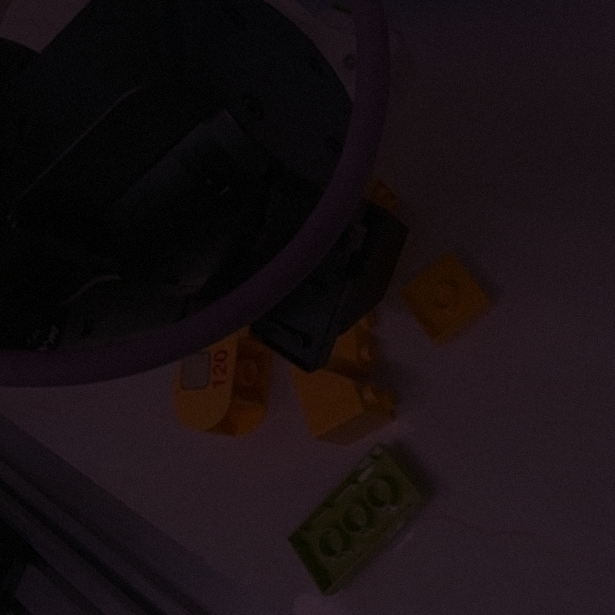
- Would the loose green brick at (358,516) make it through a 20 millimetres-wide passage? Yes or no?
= No
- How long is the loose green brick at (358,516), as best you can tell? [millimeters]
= 67
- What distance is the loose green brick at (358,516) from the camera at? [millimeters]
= 320
